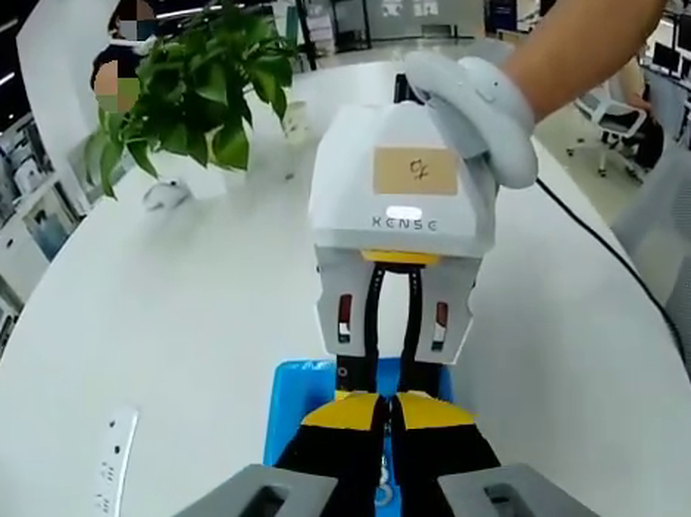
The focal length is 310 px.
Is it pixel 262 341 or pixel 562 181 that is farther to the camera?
pixel 562 181

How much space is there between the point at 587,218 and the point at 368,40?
600.3 cm

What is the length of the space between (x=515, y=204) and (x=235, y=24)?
517mm

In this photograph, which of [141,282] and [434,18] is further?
[434,18]

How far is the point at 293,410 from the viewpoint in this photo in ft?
0.70

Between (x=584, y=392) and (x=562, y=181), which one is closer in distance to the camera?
(x=584, y=392)

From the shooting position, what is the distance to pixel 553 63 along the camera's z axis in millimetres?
122

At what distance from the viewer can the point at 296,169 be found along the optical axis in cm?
54.7

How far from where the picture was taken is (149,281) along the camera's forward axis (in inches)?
15.76

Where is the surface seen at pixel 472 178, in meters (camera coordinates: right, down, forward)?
(0.044, -0.028, 0.099)

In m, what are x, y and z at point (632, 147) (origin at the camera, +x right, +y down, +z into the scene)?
(2.061, -0.821, 1.416)

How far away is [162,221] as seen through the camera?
0.52 metres

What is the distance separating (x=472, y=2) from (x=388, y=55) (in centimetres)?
198.6

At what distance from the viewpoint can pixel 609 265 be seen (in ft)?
0.88

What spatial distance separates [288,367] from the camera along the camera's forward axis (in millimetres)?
211

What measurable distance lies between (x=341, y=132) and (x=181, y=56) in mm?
442

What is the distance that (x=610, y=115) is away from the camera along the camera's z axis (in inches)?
50.50
